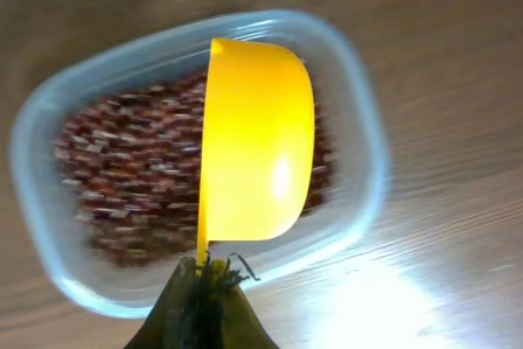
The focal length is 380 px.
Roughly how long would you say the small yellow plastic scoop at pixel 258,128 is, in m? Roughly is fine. About 0.05 metres
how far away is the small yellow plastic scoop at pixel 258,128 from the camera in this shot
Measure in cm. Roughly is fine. About 9 centimetres
